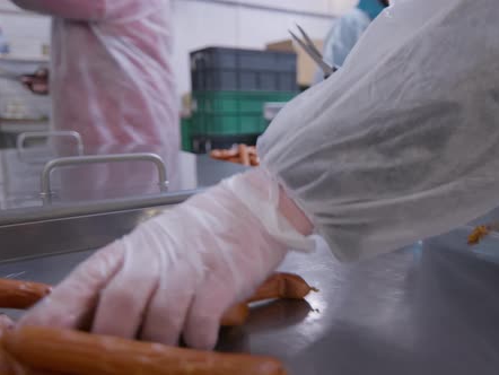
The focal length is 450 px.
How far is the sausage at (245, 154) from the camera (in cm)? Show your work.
Edge pixels: (242, 144), (245, 165)
Physical span ≈ 9.4 cm
Span in the image = sqrt((245 - 242)^2 + (165 - 144)^2) = 21 px
Distance from the camera = focal length * physical span / span in the image = 450 * 9.4 / 21 = 201.4 cm
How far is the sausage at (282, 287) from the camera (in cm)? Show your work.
Edge pixels: (253, 294), (317, 290)
Physical span ≈ 7.8 cm
Span in the image = sqrt((317 - 253)^2 + (294 - 290)^2) = 64 px
Distance from the camera = focal length * physical span / span in the image = 450 * 7.8 / 64 = 54.8 cm
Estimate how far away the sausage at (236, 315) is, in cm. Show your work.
Edge pixels: (223, 314), (248, 314)
Physical span ≈ 2.6 cm
Span in the image = 248 - 223 = 25 px
Distance from the camera = focal length * physical span / span in the image = 450 * 2.6 / 25 = 46.8 cm
